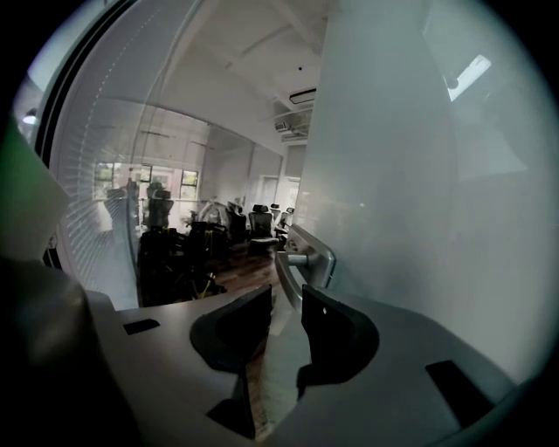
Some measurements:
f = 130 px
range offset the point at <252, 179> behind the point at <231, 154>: 2 feet.
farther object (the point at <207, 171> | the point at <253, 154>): The point at <253, 154>.
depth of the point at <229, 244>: 7 feet.
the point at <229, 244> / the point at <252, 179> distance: 7 feet.
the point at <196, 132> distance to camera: 7 feet.
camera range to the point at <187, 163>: 7 feet.
